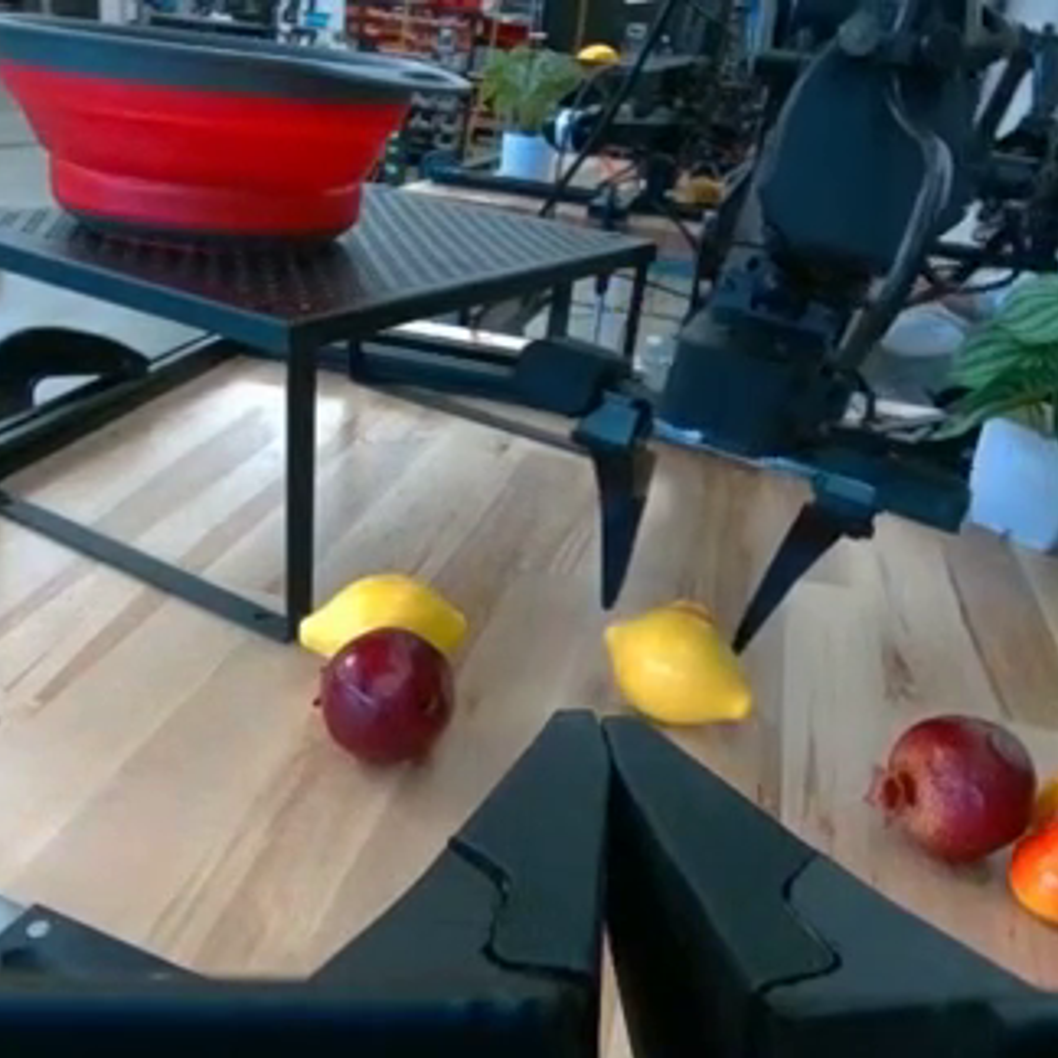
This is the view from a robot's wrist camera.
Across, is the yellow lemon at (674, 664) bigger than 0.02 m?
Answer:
Yes.
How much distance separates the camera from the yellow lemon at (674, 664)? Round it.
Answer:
Around 0.41 m.
